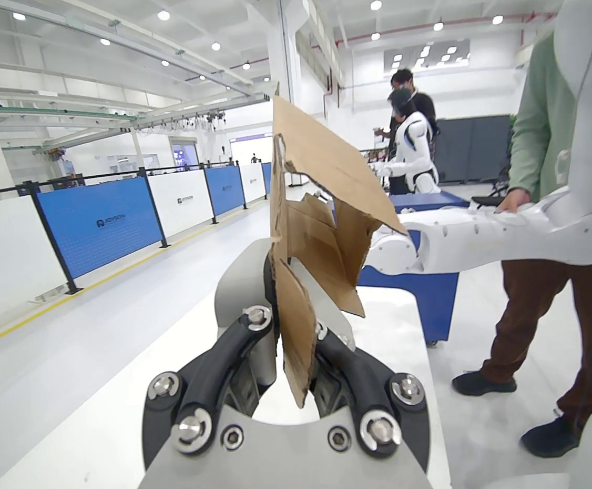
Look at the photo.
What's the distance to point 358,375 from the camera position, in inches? Looks like 2.8 inches.
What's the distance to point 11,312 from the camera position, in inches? Looks like 75.0 inches.
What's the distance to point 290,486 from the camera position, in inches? Looks like 1.9 inches.
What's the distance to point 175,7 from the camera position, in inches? Looks like 158.2 inches.
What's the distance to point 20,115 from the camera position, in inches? Looks like 161.2 inches.
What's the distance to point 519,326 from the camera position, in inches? Looks like 35.0 inches.
